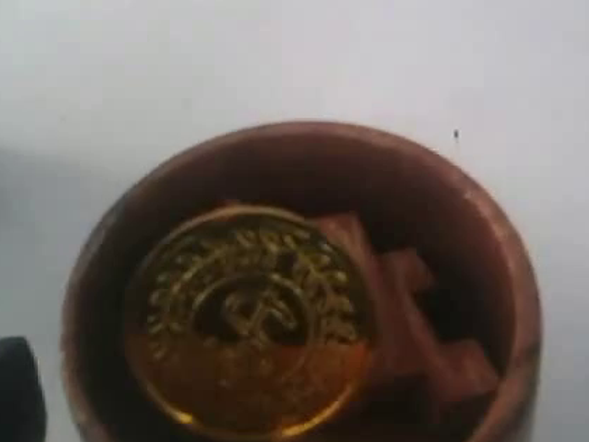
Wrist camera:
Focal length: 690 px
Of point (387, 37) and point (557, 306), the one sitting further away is point (387, 37).
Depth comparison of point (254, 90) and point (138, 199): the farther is point (254, 90).
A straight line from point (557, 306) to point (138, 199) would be 117 millimeters long.
